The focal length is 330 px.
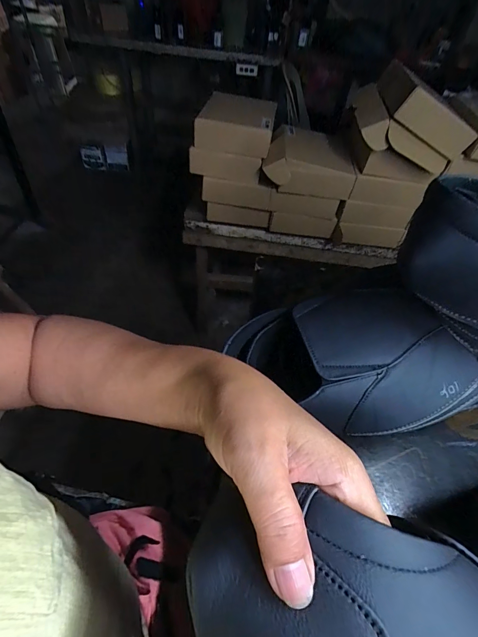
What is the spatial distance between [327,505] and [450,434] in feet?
1.11

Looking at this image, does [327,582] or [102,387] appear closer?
[327,582]

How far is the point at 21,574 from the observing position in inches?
6.51

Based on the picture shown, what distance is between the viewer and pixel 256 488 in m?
0.14

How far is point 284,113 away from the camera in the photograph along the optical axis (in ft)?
6.11

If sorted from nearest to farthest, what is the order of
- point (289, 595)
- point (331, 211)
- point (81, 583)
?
point (289, 595) → point (81, 583) → point (331, 211)

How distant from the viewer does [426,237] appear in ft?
0.82

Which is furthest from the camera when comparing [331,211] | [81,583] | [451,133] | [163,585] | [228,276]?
[228,276]

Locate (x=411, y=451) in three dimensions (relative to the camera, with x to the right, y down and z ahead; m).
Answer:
(0.202, 0.155, 0.389)

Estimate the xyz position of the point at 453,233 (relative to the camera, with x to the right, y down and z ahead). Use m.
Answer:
(0.149, -0.059, 0.232)

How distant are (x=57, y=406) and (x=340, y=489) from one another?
0.834 feet

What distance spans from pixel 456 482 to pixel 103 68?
223.8 centimetres

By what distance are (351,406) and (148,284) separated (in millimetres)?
1372

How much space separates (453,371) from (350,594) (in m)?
0.25

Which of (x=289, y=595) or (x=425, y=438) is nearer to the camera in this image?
(x=289, y=595)

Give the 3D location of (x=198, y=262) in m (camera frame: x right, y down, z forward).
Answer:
(-0.154, -0.212, 1.257)

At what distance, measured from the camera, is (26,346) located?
265 millimetres

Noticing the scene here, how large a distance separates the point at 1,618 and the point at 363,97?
1.31 m

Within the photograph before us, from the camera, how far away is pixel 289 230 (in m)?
1.05

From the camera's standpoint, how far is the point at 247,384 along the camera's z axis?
0.18 meters

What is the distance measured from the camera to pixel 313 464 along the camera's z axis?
0.15m

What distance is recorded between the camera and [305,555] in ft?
0.45

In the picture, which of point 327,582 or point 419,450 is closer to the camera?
point 327,582
